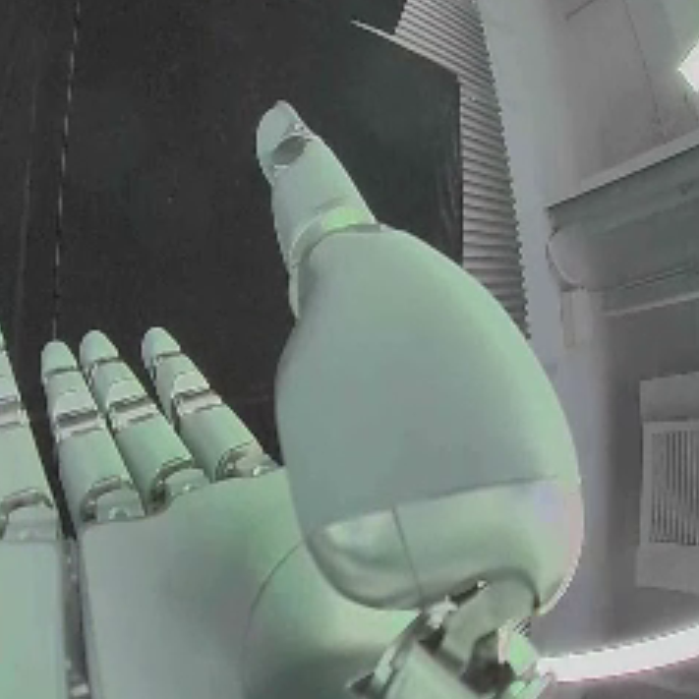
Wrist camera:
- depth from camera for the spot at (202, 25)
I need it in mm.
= 682
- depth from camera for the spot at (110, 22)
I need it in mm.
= 566
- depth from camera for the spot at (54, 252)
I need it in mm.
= 589
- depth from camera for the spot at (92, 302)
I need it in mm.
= 639
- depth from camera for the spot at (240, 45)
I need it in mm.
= 739
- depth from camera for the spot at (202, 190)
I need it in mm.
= 734
